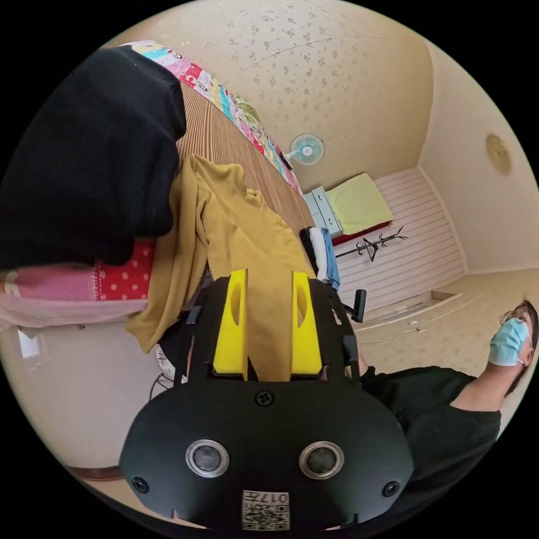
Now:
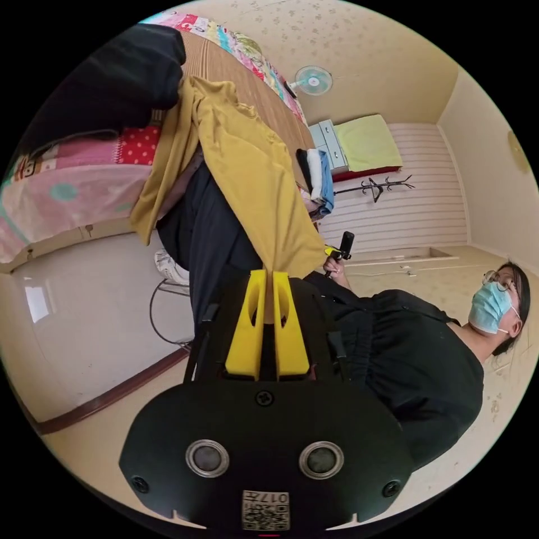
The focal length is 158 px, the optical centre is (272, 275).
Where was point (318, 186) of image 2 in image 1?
[324, 266]
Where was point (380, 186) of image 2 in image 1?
[375, 244]
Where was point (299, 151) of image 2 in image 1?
[302, 231]
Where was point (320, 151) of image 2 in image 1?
[322, 229]
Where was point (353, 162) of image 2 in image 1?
[347, 225]
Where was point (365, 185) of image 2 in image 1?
[360, 246]
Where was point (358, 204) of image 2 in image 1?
[355, 264]
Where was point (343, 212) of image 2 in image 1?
[343, 275]
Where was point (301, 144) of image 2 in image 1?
[302, 222]
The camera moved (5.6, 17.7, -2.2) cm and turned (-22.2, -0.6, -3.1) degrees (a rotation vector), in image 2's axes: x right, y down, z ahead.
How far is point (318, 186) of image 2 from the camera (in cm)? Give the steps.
Match in image 1: (324, 266)
Lens distortion: too large to triangulate
Depth by eye ~ 90.4 cm
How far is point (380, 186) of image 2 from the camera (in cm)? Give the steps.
Match in image 1: (375, 244)
Lens distortion: too large to triangulate
Depth by eye ~ 206.4 cm
